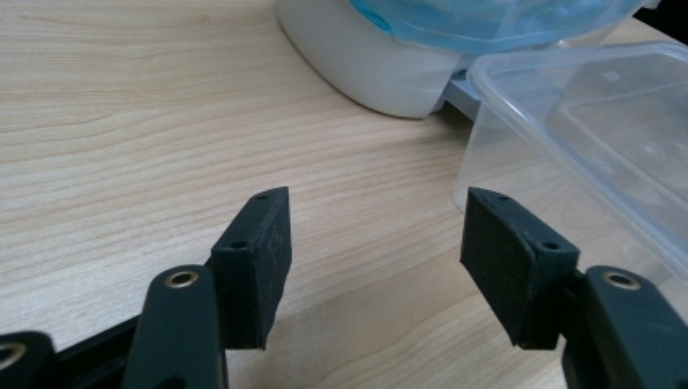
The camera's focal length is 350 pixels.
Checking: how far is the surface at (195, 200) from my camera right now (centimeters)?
14.2 cm

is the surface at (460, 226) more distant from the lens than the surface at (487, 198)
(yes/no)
yes

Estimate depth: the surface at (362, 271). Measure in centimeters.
13.6 cm

